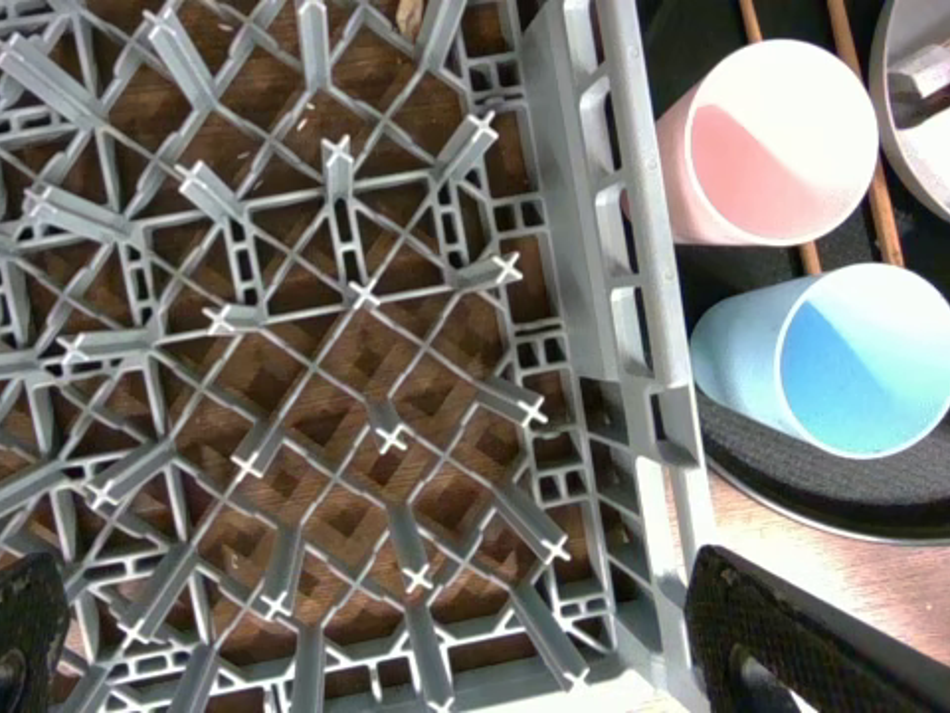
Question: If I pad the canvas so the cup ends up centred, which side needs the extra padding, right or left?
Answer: right

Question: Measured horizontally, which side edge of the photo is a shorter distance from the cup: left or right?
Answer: right

